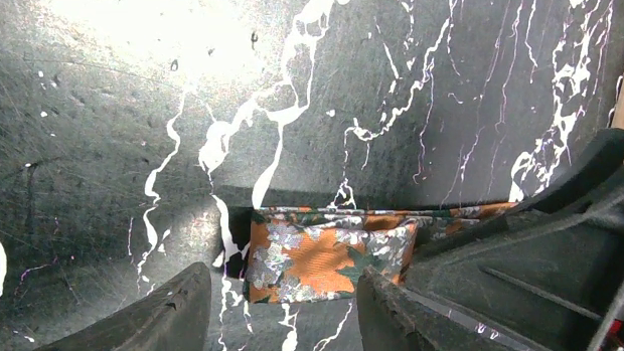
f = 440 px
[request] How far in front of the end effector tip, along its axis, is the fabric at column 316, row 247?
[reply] 2.3 cm
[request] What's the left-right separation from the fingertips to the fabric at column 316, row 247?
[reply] Right by 1.3 cm
